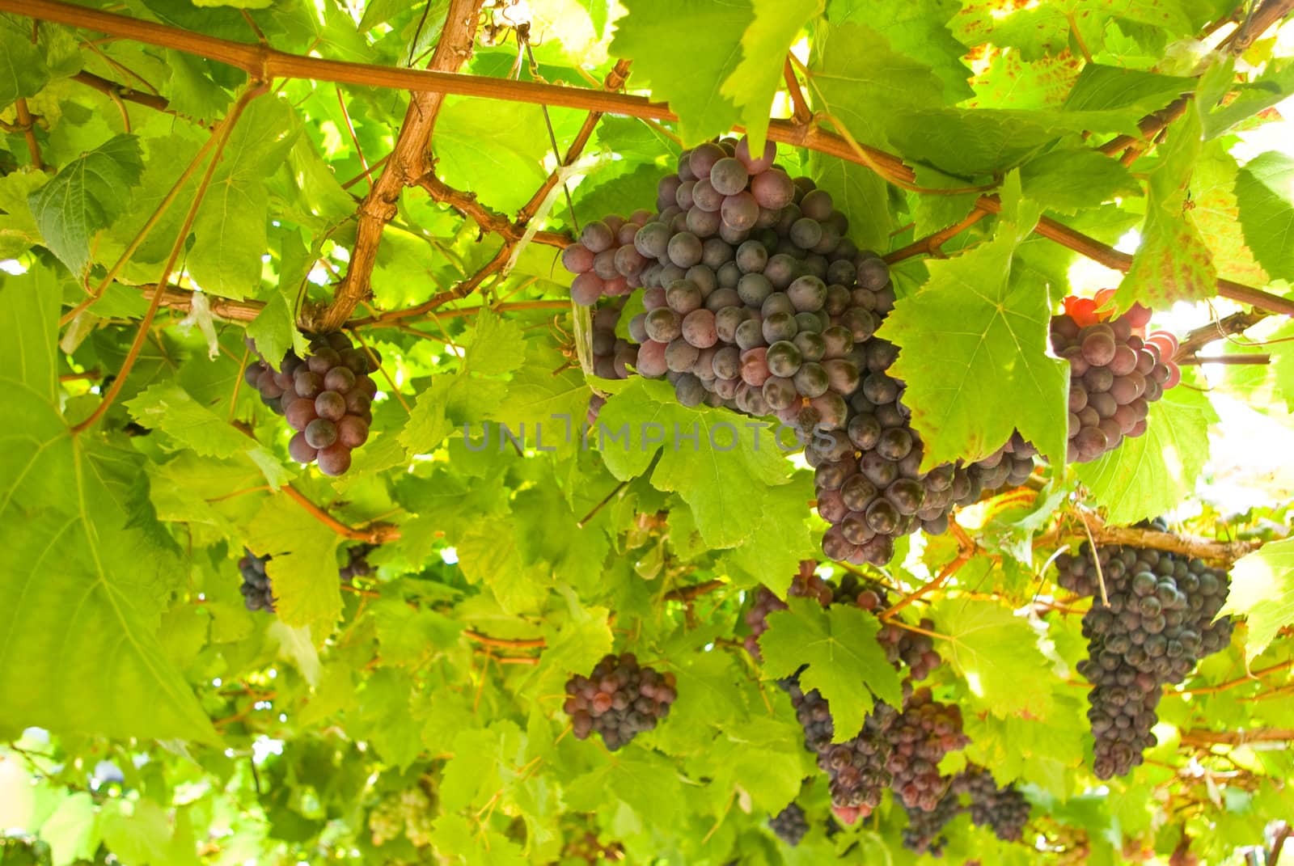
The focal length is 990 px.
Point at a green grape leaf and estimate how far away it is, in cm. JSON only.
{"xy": [981, 351], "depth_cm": 45.1}
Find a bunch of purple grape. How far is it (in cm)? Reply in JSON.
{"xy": [780, 337], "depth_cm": 44.3}
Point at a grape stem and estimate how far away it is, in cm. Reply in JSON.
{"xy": [175, 252], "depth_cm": 50.7}
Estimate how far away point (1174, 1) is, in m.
0.52
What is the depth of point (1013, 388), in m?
0.45
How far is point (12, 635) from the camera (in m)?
0.36
